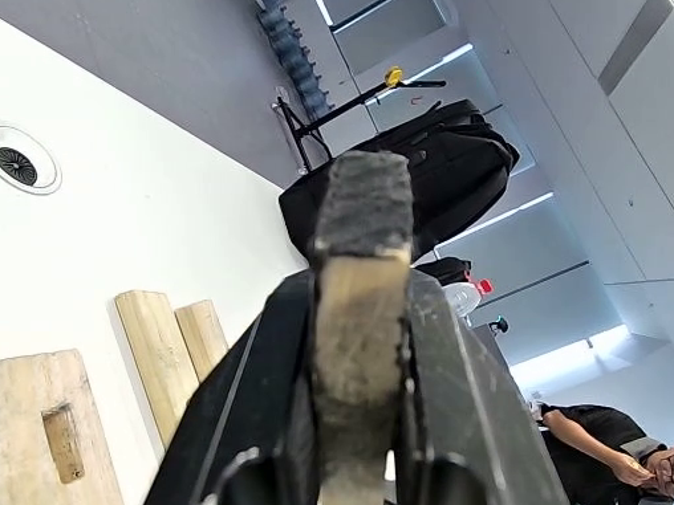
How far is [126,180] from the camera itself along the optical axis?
409 mm

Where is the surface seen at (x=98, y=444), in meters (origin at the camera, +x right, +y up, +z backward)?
(-0.134, -0.109, -0.239)

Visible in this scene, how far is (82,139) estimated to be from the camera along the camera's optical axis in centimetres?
37.9

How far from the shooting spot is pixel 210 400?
0.062 meters

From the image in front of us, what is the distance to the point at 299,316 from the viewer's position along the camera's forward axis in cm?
7.4

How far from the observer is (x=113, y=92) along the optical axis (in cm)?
45.3

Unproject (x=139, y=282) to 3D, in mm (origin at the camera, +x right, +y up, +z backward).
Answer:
(-168, -26, -362)

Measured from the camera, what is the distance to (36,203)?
30.6 cm

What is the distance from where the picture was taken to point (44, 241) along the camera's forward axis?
29.8 cm

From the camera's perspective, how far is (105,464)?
23.6 centimetres

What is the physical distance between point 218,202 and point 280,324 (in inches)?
20.55

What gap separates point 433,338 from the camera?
0.214 feet

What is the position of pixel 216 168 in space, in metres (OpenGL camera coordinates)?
(-0.175, 0.123, -0.610)

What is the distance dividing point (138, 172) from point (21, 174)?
130 mm

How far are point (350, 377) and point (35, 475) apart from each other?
0.717ft

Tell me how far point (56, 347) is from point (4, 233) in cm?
7.9

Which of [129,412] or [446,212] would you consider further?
[446,212]

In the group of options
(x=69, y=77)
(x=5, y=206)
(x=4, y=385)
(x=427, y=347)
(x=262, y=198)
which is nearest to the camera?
(x=427, y=347)

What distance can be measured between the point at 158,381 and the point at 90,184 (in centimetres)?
17.8

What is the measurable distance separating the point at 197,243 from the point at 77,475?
28.2cm

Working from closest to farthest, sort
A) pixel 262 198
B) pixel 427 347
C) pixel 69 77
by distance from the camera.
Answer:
1. pixel 427 347
2. pixel 69 77
3. pixel 262 198

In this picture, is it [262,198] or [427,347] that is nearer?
[427,347]

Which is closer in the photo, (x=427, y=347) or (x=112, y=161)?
(x=427, y=347)
